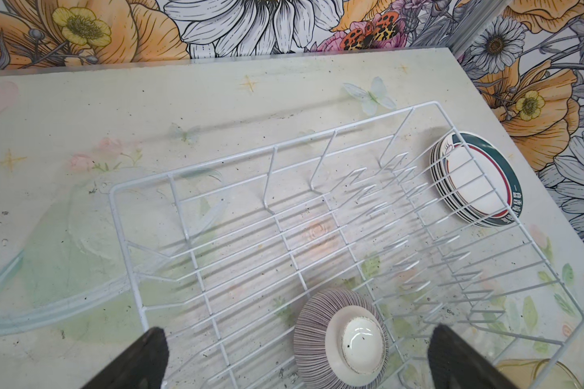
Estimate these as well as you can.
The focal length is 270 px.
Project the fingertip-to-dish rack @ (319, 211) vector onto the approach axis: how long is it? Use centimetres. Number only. 29.3
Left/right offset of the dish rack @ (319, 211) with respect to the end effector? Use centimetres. right 3.3
